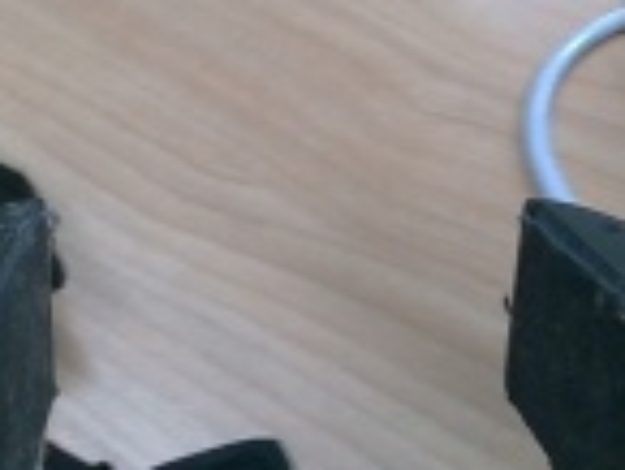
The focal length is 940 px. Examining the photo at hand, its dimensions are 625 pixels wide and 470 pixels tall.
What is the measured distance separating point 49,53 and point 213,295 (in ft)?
0.321

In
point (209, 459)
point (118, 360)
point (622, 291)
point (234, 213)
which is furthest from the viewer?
point (234, 213)

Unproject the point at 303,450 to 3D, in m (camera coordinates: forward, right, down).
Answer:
(0.170, -0.002, 0.039)

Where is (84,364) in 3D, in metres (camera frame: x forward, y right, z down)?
(0.181, -0.045, 0.025)

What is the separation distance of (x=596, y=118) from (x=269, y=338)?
0.104 m

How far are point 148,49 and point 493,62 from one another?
9.2 centimetres

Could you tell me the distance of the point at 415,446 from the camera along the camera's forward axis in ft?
0.565

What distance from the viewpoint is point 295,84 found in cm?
24.3

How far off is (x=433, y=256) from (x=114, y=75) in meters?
0.099

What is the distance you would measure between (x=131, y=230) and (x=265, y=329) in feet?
0.132

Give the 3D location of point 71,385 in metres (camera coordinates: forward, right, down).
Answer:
(0.177, -0.047, 0.029)

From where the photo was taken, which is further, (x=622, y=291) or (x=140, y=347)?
(x=140, y=347)

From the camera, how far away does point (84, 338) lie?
7.29 inches

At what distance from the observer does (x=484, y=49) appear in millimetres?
254

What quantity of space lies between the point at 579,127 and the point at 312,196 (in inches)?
2.73

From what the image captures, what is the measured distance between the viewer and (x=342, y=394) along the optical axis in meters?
0.179

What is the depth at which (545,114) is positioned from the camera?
0.231 metres

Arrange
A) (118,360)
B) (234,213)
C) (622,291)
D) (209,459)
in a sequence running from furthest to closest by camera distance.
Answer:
(234,213), (118,360), (209,459), (622,291)

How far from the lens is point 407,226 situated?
209 millimetres

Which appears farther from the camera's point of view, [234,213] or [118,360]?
[234,213]

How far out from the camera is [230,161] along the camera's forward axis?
0.222m

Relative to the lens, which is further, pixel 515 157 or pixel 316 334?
pixel 515 157

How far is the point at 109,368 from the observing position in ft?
0.592
